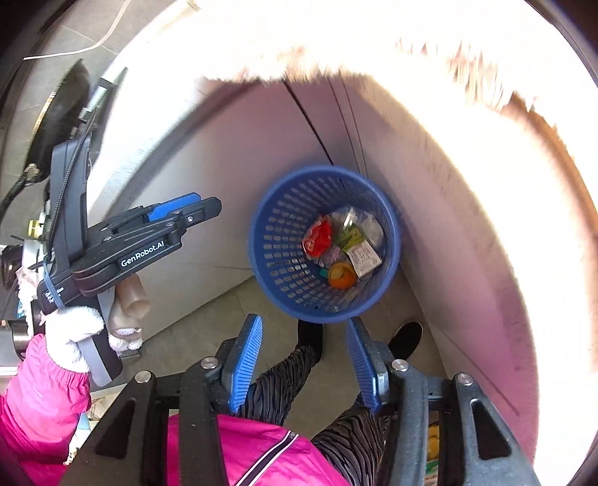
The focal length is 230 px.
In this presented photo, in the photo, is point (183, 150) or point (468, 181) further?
point (183, 150)

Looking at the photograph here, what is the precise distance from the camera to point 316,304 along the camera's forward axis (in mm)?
408

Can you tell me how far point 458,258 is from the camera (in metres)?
0.176

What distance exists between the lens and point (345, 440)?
27.2 cm

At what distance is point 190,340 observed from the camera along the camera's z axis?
1110 mm

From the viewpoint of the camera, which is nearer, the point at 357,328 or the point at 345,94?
the point at 357,328

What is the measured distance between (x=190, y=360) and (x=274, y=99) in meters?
1.313

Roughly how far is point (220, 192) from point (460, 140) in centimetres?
35.1

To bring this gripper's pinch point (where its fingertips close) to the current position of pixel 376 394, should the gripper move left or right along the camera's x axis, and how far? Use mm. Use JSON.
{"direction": "right", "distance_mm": 25}

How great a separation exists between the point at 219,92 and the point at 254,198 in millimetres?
248

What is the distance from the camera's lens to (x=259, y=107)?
0.231 metres

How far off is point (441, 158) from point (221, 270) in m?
0.688

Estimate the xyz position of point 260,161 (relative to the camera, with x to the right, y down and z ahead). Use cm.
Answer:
(-6.3, -15.1, 33.0)

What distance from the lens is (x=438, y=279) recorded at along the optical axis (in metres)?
0.293

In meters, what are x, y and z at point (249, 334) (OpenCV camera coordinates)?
(-0.024, 0.035, 0.101)

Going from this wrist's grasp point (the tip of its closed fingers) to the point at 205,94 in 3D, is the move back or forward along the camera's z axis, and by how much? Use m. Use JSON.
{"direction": "forward", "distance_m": 0.034}

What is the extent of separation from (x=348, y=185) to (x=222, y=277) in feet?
1.832

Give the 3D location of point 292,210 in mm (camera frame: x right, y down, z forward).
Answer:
(-17, -98, 452)

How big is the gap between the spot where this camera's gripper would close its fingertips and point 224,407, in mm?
73

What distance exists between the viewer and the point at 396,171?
0.762 feet

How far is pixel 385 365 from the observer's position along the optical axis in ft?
0.250

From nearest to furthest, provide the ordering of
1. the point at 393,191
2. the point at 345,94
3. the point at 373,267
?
the point at 345,94
the point at 393,191
the point at 373,267

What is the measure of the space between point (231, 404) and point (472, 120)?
14.4 cm

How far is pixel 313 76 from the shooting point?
0.344ft

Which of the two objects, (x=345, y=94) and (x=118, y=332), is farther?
(x=345, y=94)

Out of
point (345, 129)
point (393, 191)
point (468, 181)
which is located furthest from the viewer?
point (345, 129)

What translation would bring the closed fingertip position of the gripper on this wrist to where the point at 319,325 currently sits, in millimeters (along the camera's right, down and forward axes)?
(70, 220, 741)
